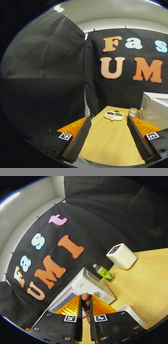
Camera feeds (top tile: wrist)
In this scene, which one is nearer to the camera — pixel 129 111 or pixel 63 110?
pixel 129 111

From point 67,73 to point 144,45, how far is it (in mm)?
1055

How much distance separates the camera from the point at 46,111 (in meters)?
0.618

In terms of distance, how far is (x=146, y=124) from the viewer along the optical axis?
0.234 ft

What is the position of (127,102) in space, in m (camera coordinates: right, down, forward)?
(0.516, 0.263, 0.768)

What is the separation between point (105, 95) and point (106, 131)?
657mm

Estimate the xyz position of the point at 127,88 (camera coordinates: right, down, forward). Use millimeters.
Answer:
(503, 60, 756)

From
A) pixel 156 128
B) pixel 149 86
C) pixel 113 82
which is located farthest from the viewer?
pixel 113 82

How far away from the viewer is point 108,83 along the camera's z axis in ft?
2.988

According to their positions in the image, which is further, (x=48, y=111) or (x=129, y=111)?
(x=48, y=111)

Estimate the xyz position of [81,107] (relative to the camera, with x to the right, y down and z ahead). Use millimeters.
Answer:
(-55, 384, 1064)

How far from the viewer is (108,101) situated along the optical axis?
3.078 feet

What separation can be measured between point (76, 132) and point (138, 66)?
0.903 m

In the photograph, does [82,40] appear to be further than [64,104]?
Yes

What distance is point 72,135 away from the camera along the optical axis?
0.269ft

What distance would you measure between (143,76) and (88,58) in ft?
2.783

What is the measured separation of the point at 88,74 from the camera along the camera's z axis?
1.126 m

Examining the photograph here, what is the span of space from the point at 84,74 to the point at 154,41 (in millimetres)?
1209

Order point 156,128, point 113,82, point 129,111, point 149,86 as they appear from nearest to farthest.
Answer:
point 156,128
point 129,111
point 149,86
point 113,82

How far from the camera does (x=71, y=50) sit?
0.898 meters

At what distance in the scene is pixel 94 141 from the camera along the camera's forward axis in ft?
0.897

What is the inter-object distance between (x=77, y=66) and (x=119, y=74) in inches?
22.61

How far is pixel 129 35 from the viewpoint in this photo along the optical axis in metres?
0.719
